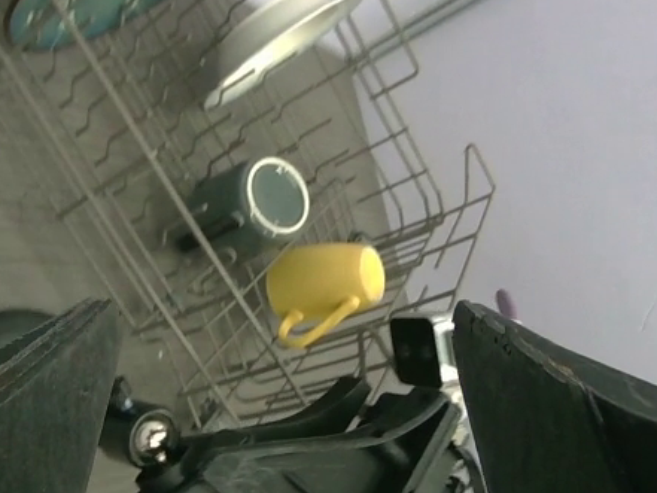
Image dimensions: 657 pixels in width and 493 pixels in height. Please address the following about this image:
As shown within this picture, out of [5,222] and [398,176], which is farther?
[398,176]

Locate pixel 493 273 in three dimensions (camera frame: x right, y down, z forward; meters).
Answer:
(0.258, 0.042, 0.932)

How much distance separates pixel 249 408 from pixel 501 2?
0.777 meters

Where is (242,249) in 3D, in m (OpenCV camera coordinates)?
(-0.079, 0.003, 0.529)

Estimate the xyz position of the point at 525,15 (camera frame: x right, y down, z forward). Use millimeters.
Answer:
(317, -373, 948)

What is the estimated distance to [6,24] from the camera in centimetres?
39.9

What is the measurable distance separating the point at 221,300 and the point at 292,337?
0.082 m

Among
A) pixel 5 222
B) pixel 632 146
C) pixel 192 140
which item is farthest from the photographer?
pixel 632 146

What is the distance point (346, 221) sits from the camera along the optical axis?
2.862 ft

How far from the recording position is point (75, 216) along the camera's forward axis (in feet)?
1.636

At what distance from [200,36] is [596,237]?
61.3 centimetres

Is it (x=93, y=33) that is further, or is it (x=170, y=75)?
(x=170, y=75)

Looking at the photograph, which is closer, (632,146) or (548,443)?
(548,443)

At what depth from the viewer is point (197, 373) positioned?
1.784 ft

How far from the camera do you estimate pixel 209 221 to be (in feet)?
1.682

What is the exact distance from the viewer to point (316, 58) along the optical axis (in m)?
0.959

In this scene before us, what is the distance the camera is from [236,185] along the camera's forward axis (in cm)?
50.6

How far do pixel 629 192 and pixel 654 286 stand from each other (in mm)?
134

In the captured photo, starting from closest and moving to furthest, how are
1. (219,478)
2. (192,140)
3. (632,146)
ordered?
1. (219,478)
2. (192,140)
3. (632,146)

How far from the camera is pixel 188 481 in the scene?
23.7 cm

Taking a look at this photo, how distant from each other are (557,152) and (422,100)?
25.5cm

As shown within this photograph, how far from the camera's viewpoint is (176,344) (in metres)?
0.542

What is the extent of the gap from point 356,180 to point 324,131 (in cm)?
9.8
